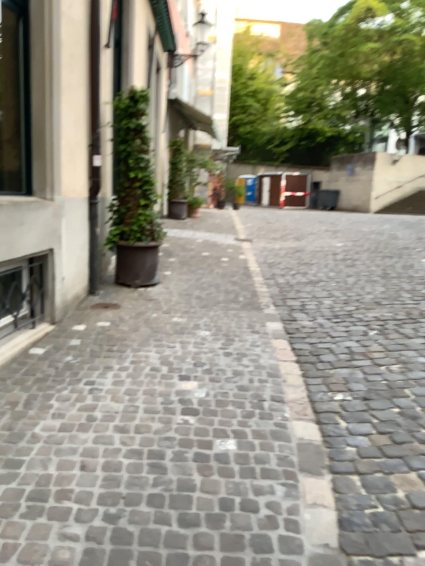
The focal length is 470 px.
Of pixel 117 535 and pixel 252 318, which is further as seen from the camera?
pixel 252 318

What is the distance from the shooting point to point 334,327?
4297 millimetres

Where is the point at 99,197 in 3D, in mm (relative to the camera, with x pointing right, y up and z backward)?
(-1186, 882, -4863)

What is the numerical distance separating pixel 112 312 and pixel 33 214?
4.24ft

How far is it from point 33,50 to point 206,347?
103 inches

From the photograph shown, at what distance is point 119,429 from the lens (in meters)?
2.48

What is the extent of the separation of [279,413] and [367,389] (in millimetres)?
723

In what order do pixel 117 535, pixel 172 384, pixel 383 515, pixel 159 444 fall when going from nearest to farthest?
pixel 117 535 < pixel 383 515 < pixel 159 444 < pixel 172 384

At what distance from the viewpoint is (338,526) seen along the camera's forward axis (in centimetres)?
192

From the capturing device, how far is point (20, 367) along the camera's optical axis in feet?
10.2

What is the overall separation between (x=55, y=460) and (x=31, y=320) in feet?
6.03

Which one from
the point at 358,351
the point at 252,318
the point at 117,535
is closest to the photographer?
the point at 117,535

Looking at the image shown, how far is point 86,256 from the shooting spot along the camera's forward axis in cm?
445

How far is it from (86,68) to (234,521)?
403 centimetres

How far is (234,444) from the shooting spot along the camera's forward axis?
95.0 inches

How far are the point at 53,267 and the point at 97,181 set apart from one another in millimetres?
1316

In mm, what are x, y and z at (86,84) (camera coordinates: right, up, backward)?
(-1184, 1841, -4348)

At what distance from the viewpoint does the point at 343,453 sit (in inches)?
94.6

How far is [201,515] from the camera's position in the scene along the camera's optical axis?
75.3 inches

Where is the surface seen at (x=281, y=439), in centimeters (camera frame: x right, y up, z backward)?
(36, -85, -249)

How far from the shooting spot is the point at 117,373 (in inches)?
122
